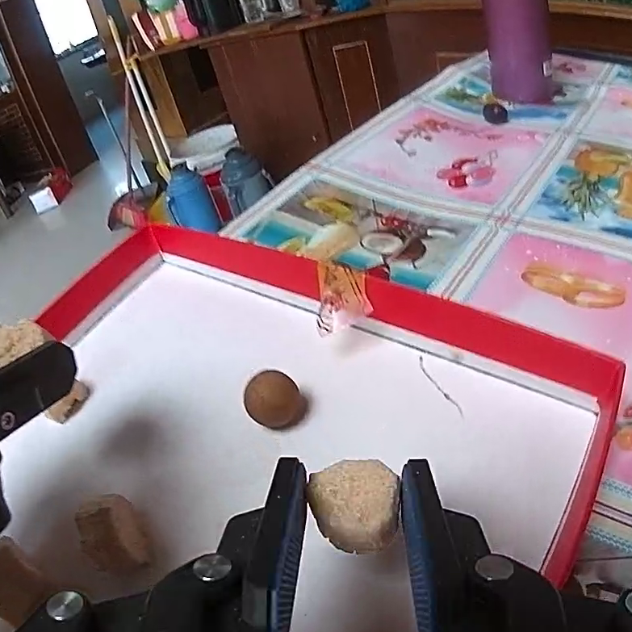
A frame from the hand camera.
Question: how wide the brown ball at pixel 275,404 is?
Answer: 0.9 in

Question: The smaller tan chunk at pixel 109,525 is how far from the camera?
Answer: 5.5 in

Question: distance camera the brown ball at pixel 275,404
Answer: 7.0 in

